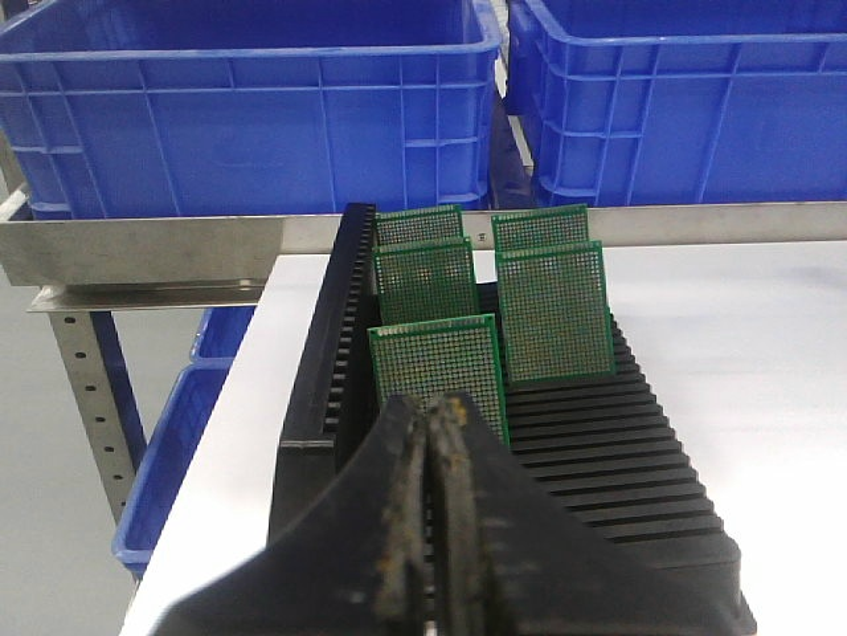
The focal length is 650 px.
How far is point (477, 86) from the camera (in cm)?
52.1
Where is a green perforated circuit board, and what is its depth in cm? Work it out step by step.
Position in the image: (425, 361)
Edges: (378, 392), (501, 378)
Apparent size = sqrt((501 - 378)^2 + (392 - 378)^2) = 124 px
Physical size: about 5.8 cm
Depth = focal length * physical size / apparent size = 650 * 5.8 / 124 = 30.4 cm
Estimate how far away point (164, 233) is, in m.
0.582
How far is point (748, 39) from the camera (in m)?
0.506
